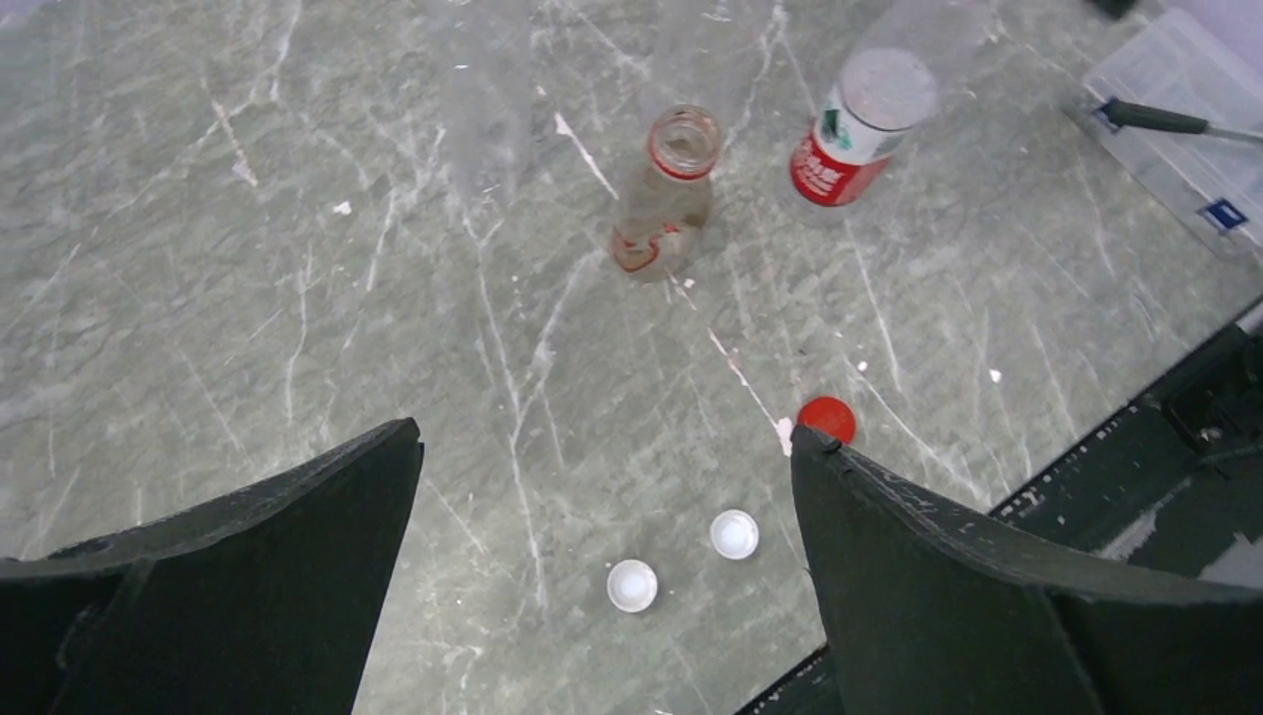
* **width across the white cap at pixel <632, 586> (mm):** 32
* **the white cap at pixel <632, 586> camera depth (mm):** 401
* **nearer item, the table at pixel <225, 298> vs the reddish bottle at pixel <665, 195>:** reddish bottle
* **the red-label bottle at pixel <861, 134> camera distance (mm):** 402
